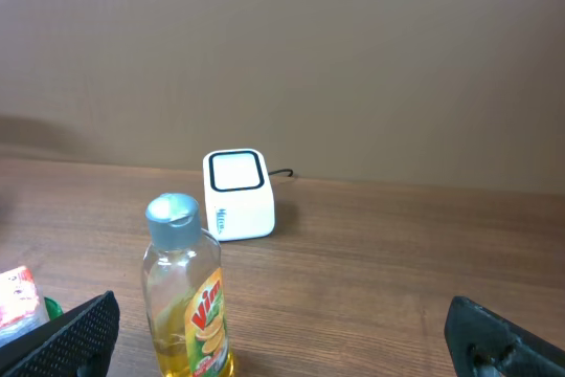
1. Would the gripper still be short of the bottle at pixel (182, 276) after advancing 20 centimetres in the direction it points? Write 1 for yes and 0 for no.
0
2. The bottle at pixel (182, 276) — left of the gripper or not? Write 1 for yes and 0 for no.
1
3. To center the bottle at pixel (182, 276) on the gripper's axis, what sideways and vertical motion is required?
left by 6.2 centimetres, then down by 6.5 centimetres
